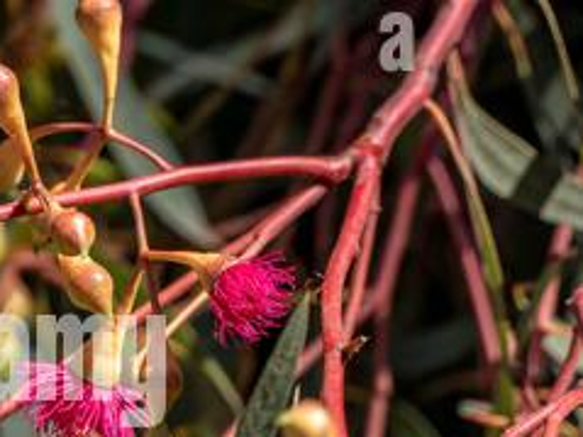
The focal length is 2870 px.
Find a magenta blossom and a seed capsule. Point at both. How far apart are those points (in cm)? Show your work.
Magenta blossom: pixel (81, 408), depth ≈ 56.0 cm
Seed capsule: pixel (3, 101), depth ≈ 53.6 cm
Offset in the image plane ≈ 5.9 cm
Depth offset = 56.0 - 53.6 = 2.4 cm
Total distance = sqrt(offset in the image plane^2 + depth offset^2) = sqrt(5.9^2 + 2.4^2) = 6.4 cm
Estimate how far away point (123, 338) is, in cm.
53.8
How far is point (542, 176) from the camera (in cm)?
68.8
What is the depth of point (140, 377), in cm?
55.9
